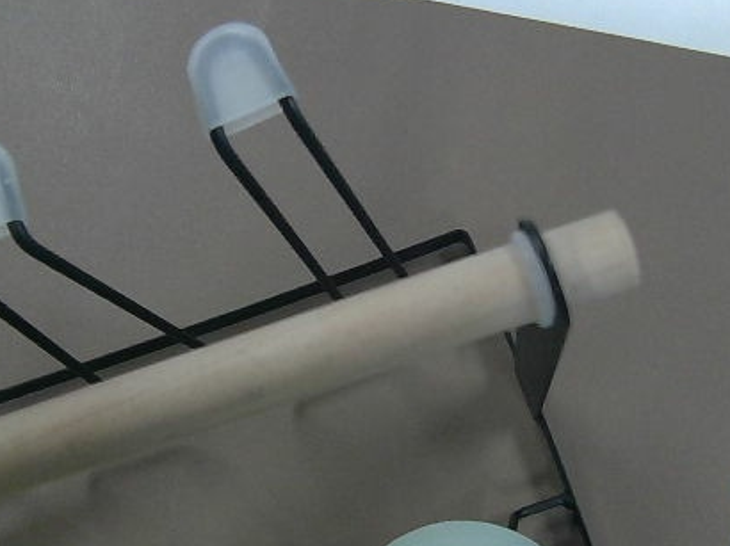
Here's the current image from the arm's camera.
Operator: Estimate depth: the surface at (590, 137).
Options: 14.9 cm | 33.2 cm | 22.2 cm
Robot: 33.2 cm
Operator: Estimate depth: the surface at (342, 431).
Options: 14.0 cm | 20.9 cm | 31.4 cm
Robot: 31.4 cm
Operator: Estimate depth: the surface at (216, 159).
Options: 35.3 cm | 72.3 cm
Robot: 35.3 cm
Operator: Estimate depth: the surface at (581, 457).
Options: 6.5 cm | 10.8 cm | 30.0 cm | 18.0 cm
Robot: 30.0 cm
